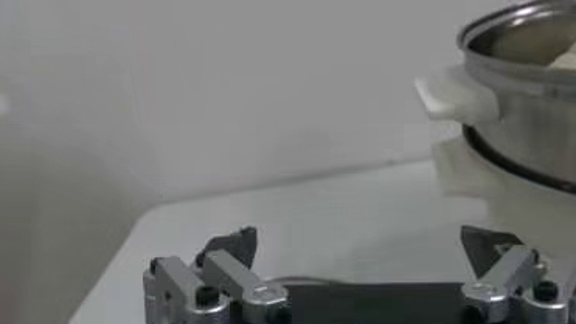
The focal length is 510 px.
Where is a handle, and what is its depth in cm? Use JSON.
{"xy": [458, 98], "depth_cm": 33.3}
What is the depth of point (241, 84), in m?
0.68
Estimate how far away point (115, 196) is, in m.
0.73
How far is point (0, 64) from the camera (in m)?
0.67
